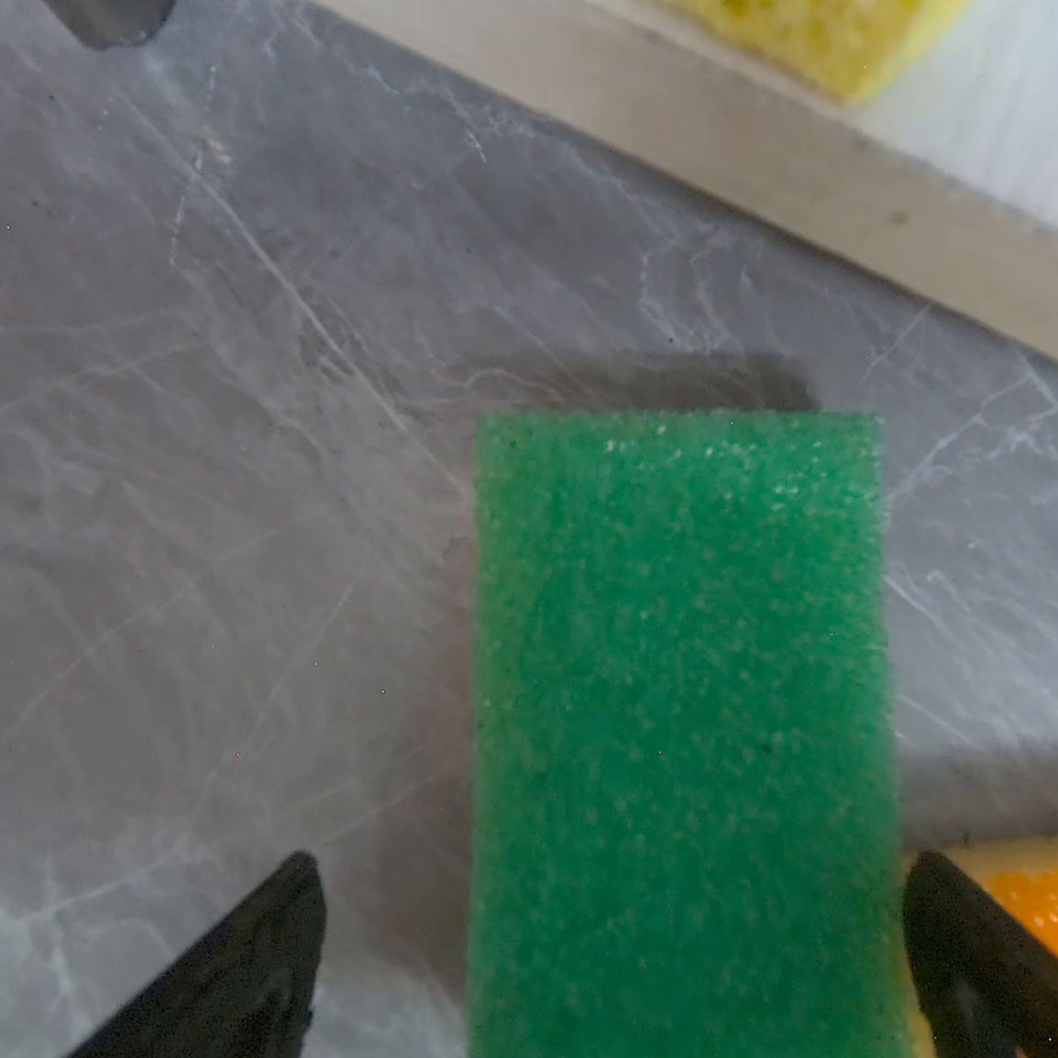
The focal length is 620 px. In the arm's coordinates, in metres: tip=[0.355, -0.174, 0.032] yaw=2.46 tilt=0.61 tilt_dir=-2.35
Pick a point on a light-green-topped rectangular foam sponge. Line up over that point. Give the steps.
Light-green-topped rectangular foam sponge: at (683, 956)
Where the gripper would land: (611, 895)
Offset right in the image: about 0.010 m
Offset up in the image: about -0.007 m
Image right, in the arm's axes = (cos(yaw), sin(yaw)) = (cos(2.46), sin(2.46)) = (-0.777, 0.630)
Image up, in the arm's axes = (-sin(yaw), cos(yaw)) = (-0.630, -0.777)
Move = offset right * image right + offset up * image up = 0.010 * (-0.777, 0.630) + (-0.007) * (-0.630, -0.777) = (-0.003, 0.012) m
Goal = tip + move = (0.355, -0.174) + (-0.003, 0.012) = (0.352, -0.162) m
Length of the move = sqrt((-0.003)^2 + 0.012^2) = 0.012 m
Lined up already (within 0.02 m)? 0.012 < 0.02, so yes
